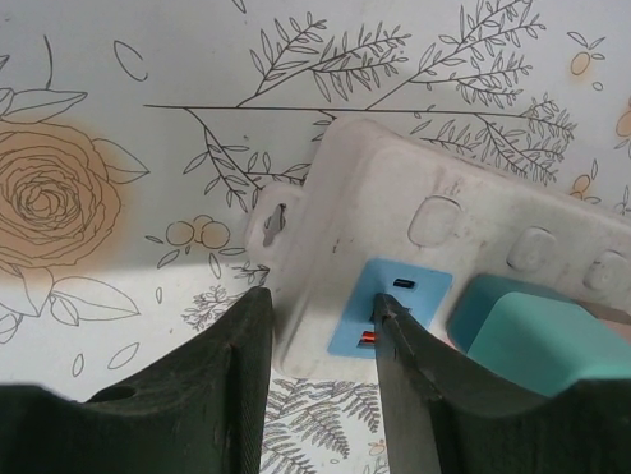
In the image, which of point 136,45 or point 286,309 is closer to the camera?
point 136,45

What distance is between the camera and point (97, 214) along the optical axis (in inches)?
5.39

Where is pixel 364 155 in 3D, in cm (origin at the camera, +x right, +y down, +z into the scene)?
(1.3, -2.1, 12.9)

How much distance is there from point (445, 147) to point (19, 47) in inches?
4.98

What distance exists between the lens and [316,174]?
0.15 metres

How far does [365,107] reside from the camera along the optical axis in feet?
0.50

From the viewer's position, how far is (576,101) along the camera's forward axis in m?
0.18

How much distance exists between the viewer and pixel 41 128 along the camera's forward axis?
0.12 metres

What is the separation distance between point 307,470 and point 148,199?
0.15 meters

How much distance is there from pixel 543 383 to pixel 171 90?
124mm

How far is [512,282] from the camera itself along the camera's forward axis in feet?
0.54

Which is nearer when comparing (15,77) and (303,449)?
(15,77)

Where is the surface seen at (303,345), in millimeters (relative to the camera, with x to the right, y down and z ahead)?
(-4, 32, 147)

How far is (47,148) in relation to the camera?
125 millimetres

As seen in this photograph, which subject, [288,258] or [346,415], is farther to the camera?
[346,415]

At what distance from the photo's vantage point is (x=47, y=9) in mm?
112

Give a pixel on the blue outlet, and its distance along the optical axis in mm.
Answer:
(387,277), 146 mm

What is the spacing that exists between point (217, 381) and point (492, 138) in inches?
5.42
